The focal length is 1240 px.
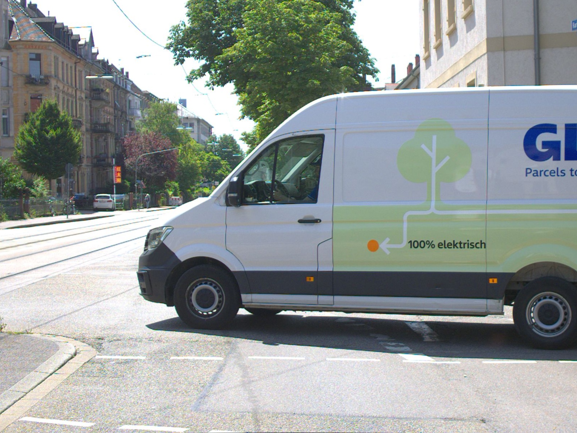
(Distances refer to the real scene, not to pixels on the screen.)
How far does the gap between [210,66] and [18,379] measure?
56200 millimetres

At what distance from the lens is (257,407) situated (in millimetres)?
8860

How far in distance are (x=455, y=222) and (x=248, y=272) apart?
7.57 feet

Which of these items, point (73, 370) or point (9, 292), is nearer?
point (73, 370)

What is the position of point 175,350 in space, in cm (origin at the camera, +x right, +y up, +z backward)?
(-107, -126, -1172)

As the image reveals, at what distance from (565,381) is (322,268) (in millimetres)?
3322

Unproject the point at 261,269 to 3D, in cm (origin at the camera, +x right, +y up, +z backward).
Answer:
(-28, -55, -1299)

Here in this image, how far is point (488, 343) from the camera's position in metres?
12.6

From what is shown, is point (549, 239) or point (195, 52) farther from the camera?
point (195, 52)

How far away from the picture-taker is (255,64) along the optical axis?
57.3 meters

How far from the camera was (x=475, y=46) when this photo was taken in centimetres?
2612

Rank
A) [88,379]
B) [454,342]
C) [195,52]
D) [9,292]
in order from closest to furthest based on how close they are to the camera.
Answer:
[88,379] → [454,342] → [9,292] → [195,52]

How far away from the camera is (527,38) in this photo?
23000 mm

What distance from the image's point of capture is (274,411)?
8.68 metres

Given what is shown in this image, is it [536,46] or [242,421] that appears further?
[536,46]

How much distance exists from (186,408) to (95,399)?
81cm

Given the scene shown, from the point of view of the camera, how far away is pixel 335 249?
498 inches

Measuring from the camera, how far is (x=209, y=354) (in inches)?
452

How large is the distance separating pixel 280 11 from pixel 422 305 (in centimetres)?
4090

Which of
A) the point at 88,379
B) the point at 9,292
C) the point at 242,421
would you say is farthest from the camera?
the point at 9,292

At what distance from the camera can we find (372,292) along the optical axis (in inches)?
494

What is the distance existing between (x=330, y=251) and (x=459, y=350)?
166 cm

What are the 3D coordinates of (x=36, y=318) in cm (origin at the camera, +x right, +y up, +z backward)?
(-294, -119, -1444)
